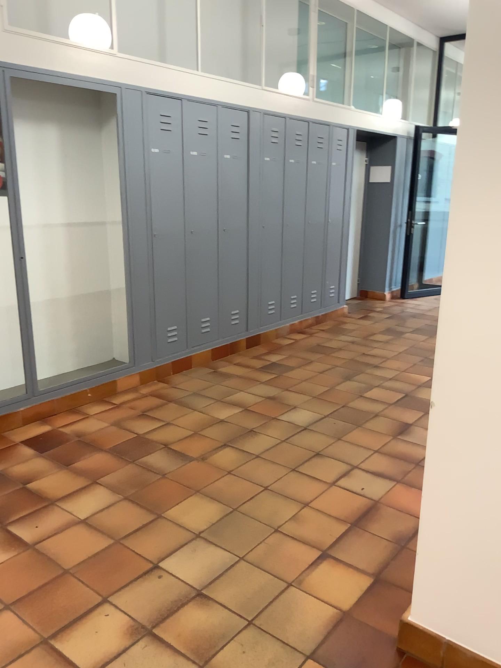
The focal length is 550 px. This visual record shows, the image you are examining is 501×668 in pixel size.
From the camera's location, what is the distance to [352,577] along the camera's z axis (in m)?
2.21

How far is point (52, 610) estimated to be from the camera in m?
2.02

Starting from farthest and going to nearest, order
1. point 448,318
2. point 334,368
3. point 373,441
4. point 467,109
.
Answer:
point 334,368
point 373,441
point 448,318
point 467,109

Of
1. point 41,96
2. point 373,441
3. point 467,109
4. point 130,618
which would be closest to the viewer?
point 467,109

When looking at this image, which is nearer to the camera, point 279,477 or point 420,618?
point 420,618

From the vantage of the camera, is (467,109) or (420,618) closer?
(467,109)

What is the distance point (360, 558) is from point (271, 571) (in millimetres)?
384

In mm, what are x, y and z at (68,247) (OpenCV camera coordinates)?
(-1355, -588, 4137)

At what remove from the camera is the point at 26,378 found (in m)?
3.84

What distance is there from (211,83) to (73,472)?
3133 mm

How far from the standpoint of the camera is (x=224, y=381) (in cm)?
440

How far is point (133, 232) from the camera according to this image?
4086mm

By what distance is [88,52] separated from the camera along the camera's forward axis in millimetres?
3672

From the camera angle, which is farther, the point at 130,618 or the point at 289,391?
the point at 289,391

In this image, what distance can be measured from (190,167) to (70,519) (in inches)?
115

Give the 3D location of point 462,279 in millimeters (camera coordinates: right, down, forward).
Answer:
(584, -130, 1523)

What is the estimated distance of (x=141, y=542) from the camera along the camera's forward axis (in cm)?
240

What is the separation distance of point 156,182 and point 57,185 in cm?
71

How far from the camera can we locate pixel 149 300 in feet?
14.0

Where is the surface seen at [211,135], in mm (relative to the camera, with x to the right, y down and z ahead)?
(-316, -1583, 4594)

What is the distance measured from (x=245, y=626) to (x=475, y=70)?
189 cm

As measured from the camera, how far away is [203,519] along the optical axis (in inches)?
102

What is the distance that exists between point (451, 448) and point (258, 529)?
1.18 metres
